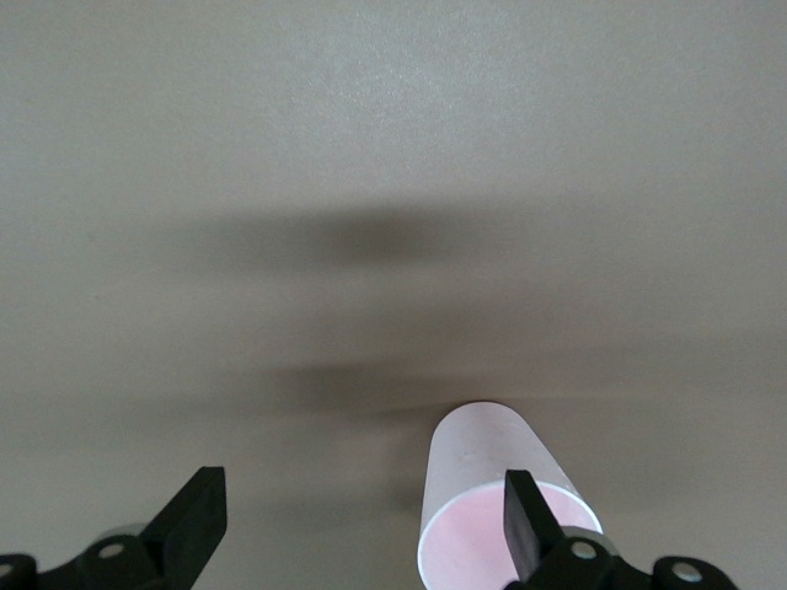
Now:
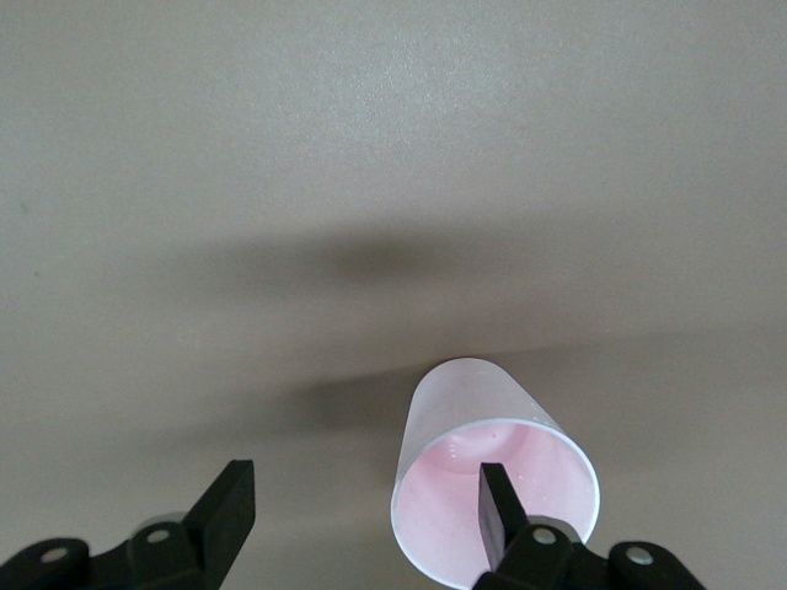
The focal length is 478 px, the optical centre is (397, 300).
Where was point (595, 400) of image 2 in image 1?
[602, 445]
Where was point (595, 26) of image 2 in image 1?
[634, 109]
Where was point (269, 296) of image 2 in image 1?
[308, 333]
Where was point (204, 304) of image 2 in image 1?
[247, 336]
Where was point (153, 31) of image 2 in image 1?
[220, 86]
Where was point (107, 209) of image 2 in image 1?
[163, 244]
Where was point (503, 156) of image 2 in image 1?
[537, 221]
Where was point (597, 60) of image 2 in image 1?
[632, 141]
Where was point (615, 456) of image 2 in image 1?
[615, 496]
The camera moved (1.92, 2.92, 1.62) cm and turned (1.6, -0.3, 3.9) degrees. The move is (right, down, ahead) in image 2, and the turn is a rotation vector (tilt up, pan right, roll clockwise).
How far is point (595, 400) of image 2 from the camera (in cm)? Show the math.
Match in image 1: (602, 445)
Lens distortion: small
With the camera's turn undone = (602, 445) rotated by (-1.6, 0.3, -3.9) degrees = (617, 445)
Shift in y = 445 - 400 = 45 px
Pixels from centre = 445 - 300 = 145 px
Depth = (focal length * move down - pixels from centre * move ahead) / shift = (478 * 2.92 - 145 * 1.62) / 45 = (1395.76 - 234.9) / 45 = 1160.86 / 45 = 25.8 cm
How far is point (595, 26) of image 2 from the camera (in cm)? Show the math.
Match in image 1: (634, 109)
Lens distortion: small
With the camera's turn undone = (634, 109) rotated by (-1.6, 0.3, -3.9) degrees = (621, 108)
Shift in y = 108 - 26 = 82 px
Pixels from centre = 108 - 300 = -192 px
Depth = (focal length * move down - pixels from centre * move ahead) / shift = (478 * 2.92 - (-192) * 1.62) / 82 = (1395.76 - (-311.04)) / 82 = 1706.8 / 82 = 20.8 cm
